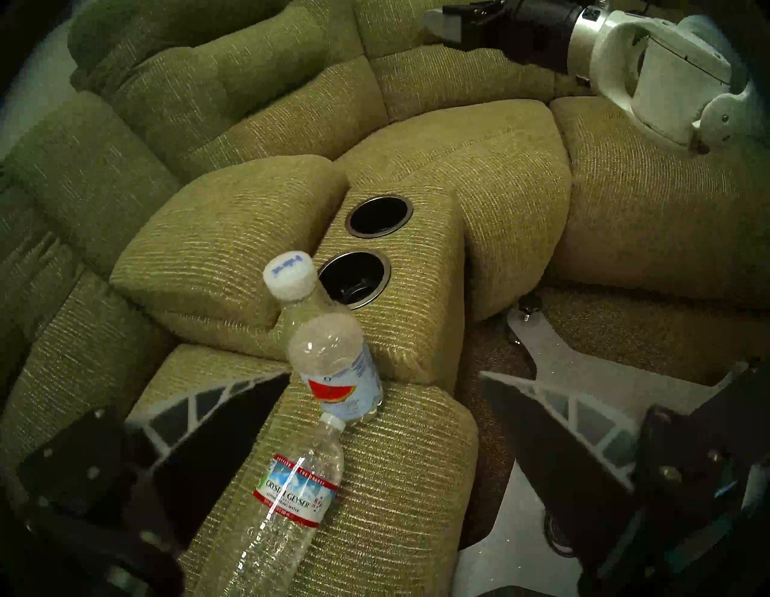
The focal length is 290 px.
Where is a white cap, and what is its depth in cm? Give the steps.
Location: (290, 276)
Endpoints: (267, 287), (313, 266)
Size in pixels = sqrt((313 - 267)^2 + (287 - 266)^2) = 51 px
Real size: about 3.3 cm
Depth = focal length * real size / size in pixels = 290 * 3.3 / 51 = 18.8 cm
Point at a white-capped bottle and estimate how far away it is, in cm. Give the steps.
Location: (322, 341)
Endpoints: (288, 361), (354, 318)
Size in pixels = sqrt((354 - 288)^2 + (361 - 318)^2) = 79 px
Real size: about 6.3 cm
Depth = focal length * real size / size in pixels = 290 * 6.3 / 79 = 23.1 cm
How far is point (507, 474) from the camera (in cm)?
61.2
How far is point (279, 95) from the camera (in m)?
0.691
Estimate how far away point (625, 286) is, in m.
0.765
